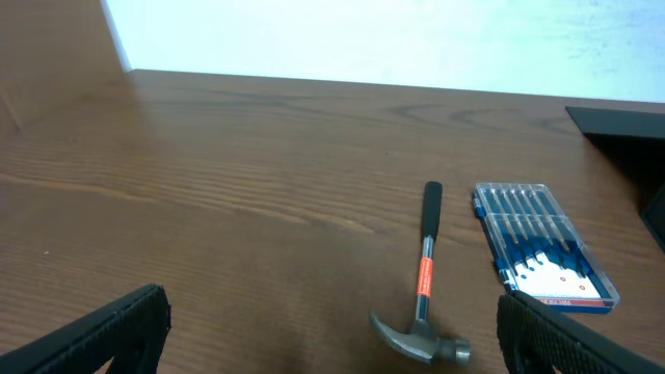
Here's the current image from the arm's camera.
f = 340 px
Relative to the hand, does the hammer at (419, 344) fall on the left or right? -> Right
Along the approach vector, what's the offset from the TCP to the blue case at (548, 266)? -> 5.6 inches
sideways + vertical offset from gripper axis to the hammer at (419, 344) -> 2.1 inches to the right / 4.3 inches down
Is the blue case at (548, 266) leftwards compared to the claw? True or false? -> False
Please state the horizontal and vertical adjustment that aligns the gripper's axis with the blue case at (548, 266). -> 6.7 inches to the right / 4.0 inches down
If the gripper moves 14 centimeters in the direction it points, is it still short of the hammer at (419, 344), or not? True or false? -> False
